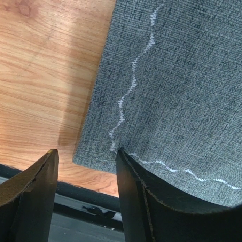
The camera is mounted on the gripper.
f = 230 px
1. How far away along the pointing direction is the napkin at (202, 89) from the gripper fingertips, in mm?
12 mm.
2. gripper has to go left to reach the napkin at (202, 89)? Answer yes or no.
no
